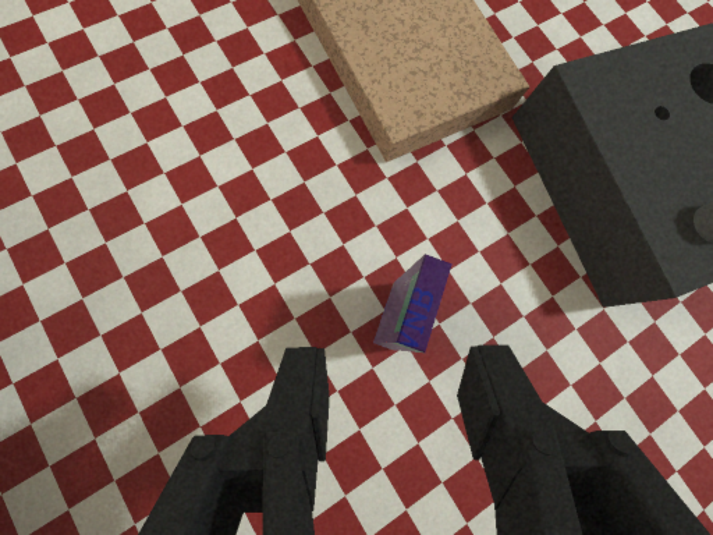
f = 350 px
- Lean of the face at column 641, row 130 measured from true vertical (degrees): 90
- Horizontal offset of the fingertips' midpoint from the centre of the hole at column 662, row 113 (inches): 9.1
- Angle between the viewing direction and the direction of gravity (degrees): 13
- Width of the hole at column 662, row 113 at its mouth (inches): 0.4
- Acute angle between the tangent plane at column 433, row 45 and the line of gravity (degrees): 90
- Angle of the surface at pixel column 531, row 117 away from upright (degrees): 0
